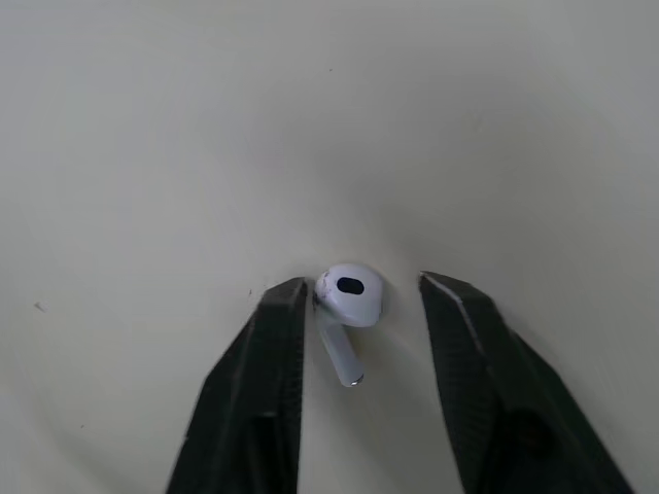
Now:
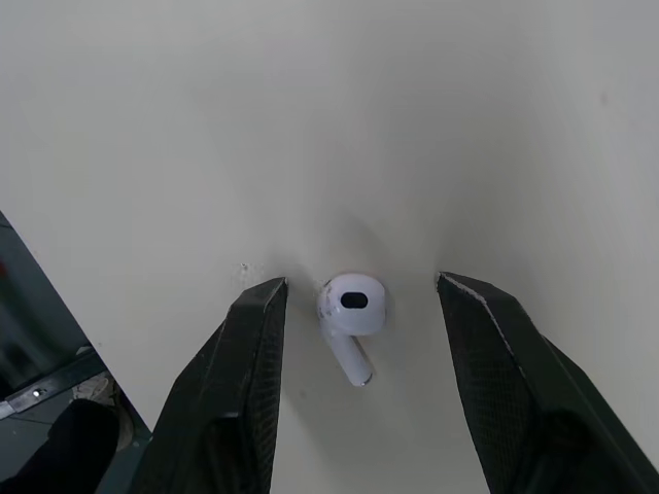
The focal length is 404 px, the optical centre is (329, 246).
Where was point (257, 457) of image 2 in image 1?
on the gripper
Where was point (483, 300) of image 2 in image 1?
on the gripper
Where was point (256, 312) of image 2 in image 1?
on the gripper
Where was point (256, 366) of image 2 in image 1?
on the gripper
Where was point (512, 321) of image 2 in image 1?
on the gripper
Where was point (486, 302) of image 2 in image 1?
on the gripper
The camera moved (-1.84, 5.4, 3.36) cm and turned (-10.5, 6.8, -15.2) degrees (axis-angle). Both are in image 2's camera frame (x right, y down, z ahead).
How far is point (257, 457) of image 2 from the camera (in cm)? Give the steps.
Match in image 1: it moves with the camera, so can't triangulate
Estimated depth ≈ 6.7 cm
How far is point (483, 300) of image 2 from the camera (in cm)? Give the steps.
Match in image 1: it moves with the camera, so can't triangulate
Estimated depth ≈ 7.6 cm
